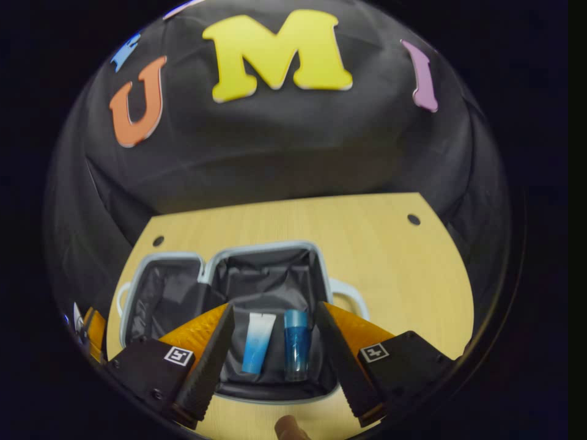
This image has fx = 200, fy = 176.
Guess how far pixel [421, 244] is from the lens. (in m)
The depth is 0.452m.

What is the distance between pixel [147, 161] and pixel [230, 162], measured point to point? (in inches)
Roughly 10.5in in a straight line.

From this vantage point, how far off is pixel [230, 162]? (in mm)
597mm or so.

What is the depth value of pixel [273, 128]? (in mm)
Maybe 547mm.

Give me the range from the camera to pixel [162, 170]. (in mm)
The depth is 504mm.

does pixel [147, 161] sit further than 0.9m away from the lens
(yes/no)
No

